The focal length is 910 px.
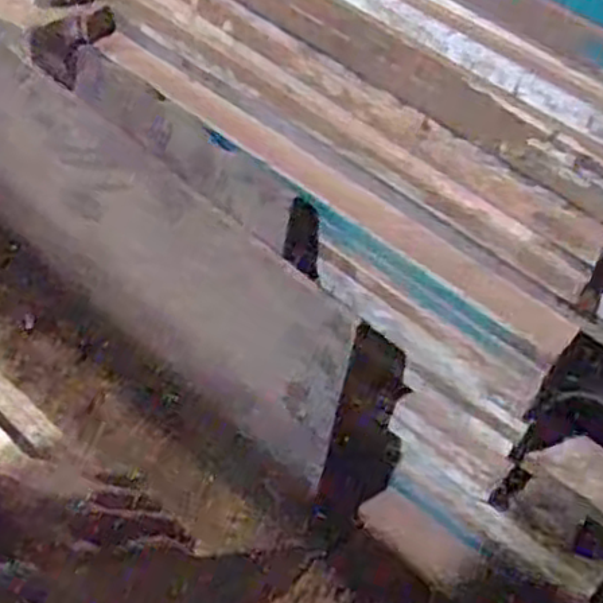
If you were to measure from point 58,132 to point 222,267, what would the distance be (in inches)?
15.59

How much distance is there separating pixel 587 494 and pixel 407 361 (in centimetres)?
26.6

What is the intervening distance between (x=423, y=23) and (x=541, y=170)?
17.0 centimetres

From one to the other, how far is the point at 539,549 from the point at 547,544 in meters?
0.019

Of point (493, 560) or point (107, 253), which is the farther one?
point (107, 253)

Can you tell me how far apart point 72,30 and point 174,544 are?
0.766 m

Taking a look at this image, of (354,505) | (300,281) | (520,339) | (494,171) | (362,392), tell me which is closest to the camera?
(494,171)

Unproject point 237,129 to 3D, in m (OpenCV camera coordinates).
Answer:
(-0.082, -0.220, 1.152)

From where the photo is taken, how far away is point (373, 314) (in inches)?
43.95

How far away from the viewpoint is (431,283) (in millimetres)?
1006

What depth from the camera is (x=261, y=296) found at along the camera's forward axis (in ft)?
3.646

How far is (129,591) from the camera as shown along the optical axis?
4.520 feet

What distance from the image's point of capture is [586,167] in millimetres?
769

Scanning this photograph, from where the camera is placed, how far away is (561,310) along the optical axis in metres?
0.933

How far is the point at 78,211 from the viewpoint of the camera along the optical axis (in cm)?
141.8

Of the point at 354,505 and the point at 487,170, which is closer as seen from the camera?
the point at 487,170

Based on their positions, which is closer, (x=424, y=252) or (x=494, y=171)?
(x=494, y=171)

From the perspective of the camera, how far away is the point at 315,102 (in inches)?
38.58

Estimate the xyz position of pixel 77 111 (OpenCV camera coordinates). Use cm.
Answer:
(-31.0, -26.4, 124.8)

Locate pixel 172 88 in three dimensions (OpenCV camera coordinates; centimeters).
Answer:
(-16.1, -26.7, 112.3)

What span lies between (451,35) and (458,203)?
0.618 feet

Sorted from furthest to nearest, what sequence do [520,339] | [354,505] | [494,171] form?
[354,505]
[520,339]
[494,171]

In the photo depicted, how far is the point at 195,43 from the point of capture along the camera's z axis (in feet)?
3.520
